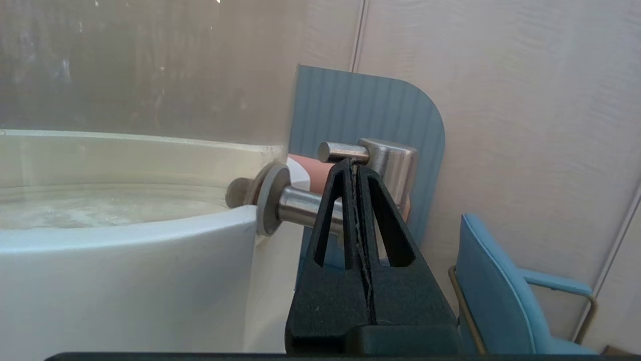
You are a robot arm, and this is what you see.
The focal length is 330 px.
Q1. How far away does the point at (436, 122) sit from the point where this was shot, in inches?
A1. It's about 42.1 in away.

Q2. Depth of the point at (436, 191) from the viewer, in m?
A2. 1.147 m, roughly.

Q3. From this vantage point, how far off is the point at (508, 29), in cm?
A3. Roughly 98.6 cm from the viewpoint.

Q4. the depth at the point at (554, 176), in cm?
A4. It's about 102.6 cm away.

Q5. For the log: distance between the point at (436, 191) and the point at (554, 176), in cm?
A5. Best guess: 35.7 cm.

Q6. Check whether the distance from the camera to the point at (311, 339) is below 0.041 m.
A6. No

